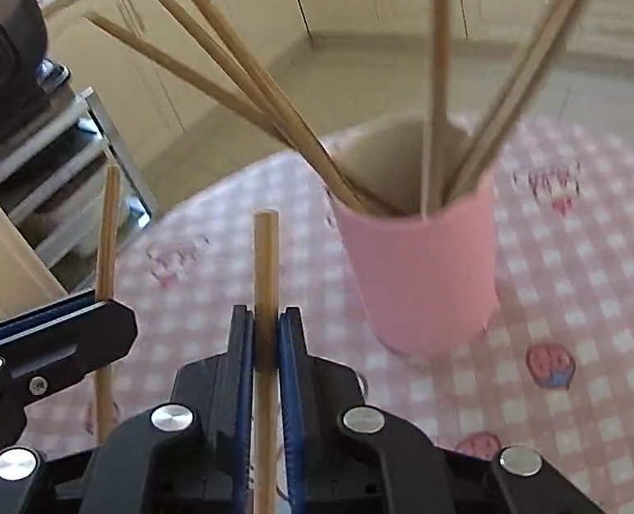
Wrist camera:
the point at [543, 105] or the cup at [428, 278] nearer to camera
The cup at [428, 278].
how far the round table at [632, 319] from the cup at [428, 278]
14.0cm.
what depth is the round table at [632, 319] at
25.6cm.
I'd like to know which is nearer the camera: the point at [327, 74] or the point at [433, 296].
The point at [433, 296].
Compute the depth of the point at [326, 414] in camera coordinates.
9.0cm.
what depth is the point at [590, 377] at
24.3cm.
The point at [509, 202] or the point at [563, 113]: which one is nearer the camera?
The point at [509, 202].
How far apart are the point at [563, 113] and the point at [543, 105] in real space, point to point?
8.5cm.
